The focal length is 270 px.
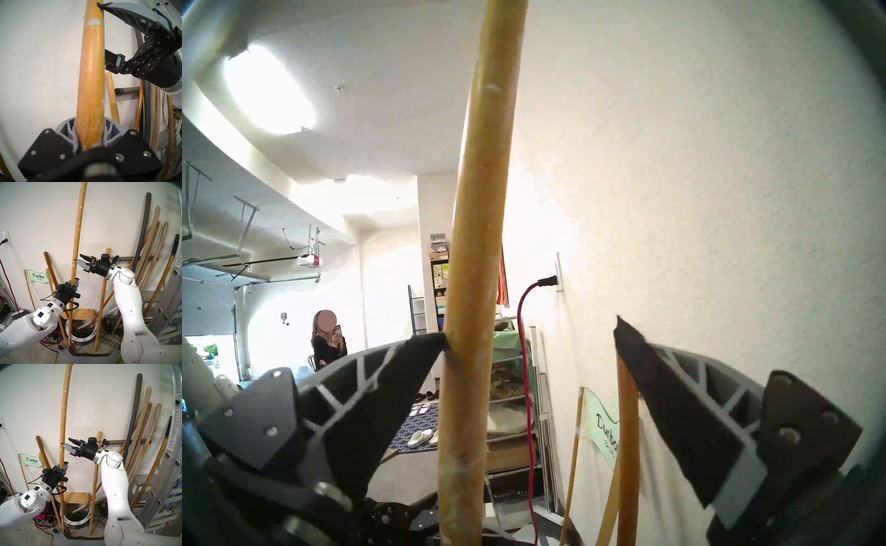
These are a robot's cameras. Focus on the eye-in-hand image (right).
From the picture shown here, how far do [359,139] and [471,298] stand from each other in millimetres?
3826

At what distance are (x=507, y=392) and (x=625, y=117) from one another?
115.0 centimetres

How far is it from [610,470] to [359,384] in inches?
26.53

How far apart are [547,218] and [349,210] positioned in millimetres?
5151

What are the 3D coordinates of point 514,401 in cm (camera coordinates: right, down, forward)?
(-7.5, 63.5, 122.9)

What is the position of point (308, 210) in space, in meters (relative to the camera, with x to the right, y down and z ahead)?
(-3.513, -0.899, 3.771)

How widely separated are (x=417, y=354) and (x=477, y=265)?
0.043 metres

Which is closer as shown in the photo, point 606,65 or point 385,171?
point 606,65

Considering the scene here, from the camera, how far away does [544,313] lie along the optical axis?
99.1cm

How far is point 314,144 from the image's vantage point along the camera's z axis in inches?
110.76

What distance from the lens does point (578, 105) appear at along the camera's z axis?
0.560m

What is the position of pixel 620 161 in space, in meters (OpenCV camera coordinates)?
(0.151, -0.175, 0.435)

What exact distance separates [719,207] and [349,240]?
627.3 cm

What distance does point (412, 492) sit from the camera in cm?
148.5

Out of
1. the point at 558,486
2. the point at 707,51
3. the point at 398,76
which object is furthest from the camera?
the point at 398,76

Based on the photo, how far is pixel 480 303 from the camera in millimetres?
116

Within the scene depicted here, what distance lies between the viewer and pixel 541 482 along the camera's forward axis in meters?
1.111

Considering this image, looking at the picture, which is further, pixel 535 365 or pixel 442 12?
pixel 442 12

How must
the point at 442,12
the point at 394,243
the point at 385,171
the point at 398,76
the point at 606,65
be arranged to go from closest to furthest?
the point at 606,65 < the point at 442,12 < the point at 398,76 < the point at 385,171 < the point at 394,243

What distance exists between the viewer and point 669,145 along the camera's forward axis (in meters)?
0.324

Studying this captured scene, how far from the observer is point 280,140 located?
8.310 ft

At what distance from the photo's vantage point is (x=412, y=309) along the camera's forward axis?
17.510 ft

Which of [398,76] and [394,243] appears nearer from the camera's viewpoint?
[398,76]
